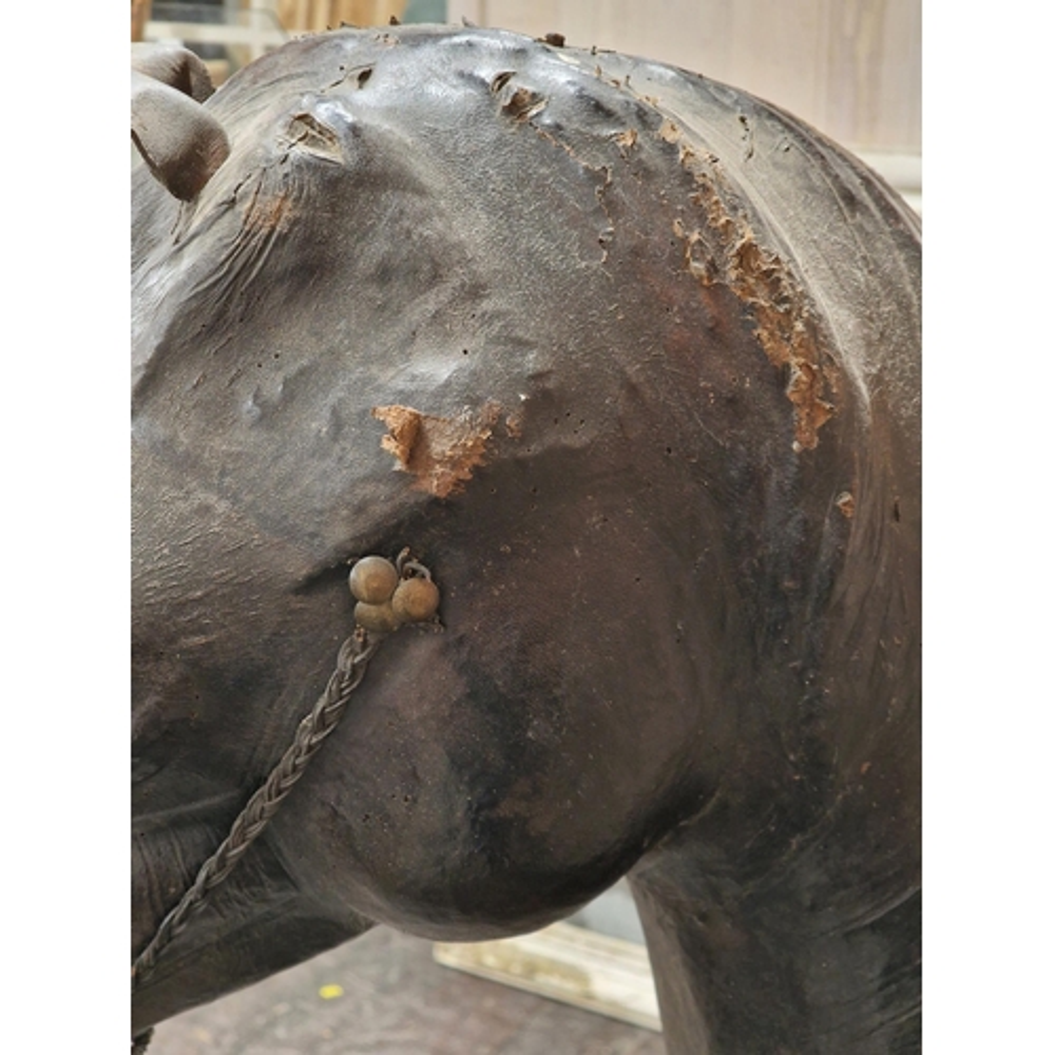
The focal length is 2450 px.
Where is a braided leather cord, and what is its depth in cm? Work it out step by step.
Position in the image: (262, 800)
Opposite edges: (136, 1053), (372, 640)
Apparent span = sqrt((372 - 136)^2 + (1053 - 640)^2) = 476 px
Physical span ≈ 16.0 cm
Distance from the camera = focal length * physical span / apparent span = 2450 * 16.0 / 476 = 82.4 cm
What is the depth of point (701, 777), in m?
0.857
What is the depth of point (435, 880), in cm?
83.0
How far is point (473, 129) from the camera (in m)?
0.817
